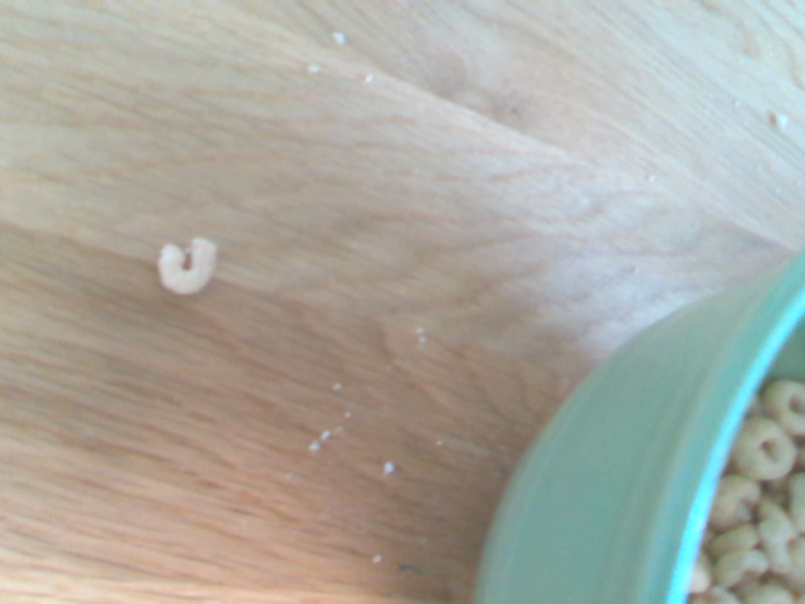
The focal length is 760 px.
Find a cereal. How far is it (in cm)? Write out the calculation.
Position in the image: (764, 451)
Opposite edges: (754, 480), (775, 422)
Size in the image = sqrt((775 - 754)**2 + (480 - 422)**2) = 62 px
Real size ~ 1.2 cm
Distance from the camera = focal length * real size / size in the image = 760 * 1.2 / 62 = 14.7 cm
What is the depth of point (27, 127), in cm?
11.5
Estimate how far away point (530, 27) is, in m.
0.17
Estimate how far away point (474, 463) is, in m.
0.15
